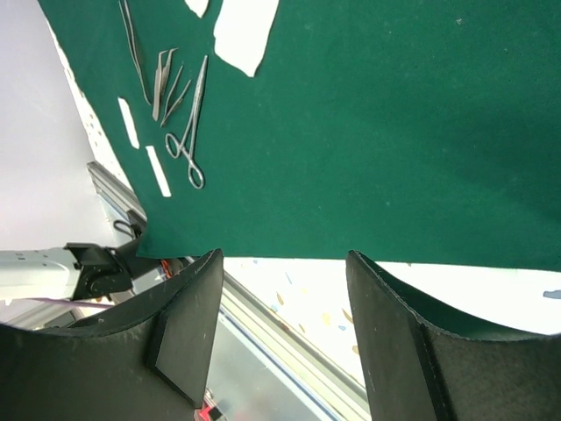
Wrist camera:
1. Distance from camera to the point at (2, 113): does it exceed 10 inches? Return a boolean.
true
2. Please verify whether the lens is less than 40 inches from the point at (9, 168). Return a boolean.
true
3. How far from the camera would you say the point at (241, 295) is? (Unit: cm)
45.0 centimeters
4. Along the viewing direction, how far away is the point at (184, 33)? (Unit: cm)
29.0 centimeters
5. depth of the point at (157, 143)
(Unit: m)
0.426 meters
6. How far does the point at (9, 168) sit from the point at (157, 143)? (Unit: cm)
42.2 centimeters
